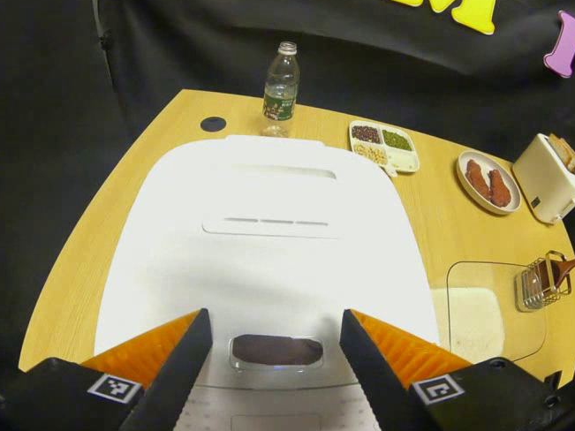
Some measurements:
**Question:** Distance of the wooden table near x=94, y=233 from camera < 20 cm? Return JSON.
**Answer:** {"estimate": false}

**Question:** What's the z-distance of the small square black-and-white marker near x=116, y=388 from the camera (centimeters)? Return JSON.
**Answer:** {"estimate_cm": 6.4}

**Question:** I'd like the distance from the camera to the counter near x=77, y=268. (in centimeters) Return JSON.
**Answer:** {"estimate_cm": 30.8}

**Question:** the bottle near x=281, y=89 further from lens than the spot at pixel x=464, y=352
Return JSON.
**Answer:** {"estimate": true}

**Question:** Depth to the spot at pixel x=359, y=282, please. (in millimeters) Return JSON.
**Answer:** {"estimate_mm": 178}

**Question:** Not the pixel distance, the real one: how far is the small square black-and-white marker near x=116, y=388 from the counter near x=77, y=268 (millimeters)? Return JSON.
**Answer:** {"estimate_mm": 340}

